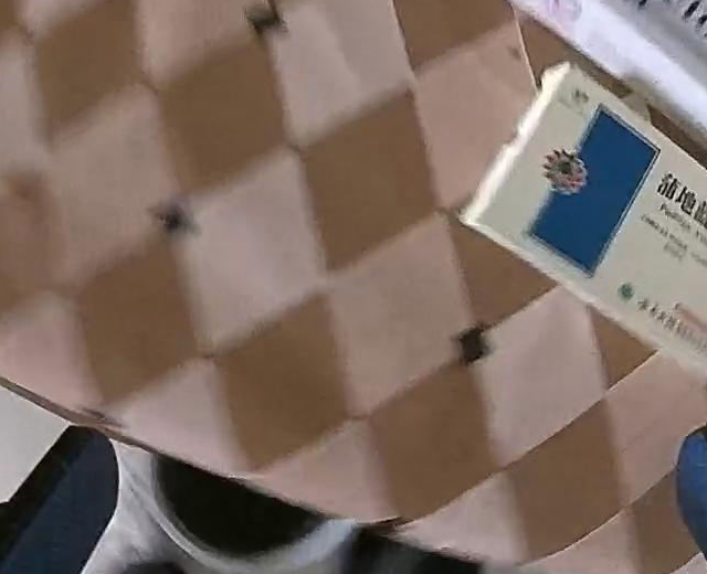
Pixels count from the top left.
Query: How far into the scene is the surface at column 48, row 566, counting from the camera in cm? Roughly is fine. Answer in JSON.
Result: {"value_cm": 10}
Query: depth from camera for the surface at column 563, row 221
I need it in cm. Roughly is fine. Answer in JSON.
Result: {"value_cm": 26}
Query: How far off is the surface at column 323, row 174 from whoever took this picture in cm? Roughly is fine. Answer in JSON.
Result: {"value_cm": 25}
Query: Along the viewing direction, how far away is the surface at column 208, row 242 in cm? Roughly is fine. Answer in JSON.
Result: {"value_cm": 25}
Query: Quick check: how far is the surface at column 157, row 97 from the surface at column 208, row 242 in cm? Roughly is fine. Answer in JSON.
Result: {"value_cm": 6}
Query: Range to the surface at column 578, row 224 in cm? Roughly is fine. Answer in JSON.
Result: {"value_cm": 26}
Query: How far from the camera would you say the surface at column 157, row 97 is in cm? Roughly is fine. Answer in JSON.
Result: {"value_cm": 25}
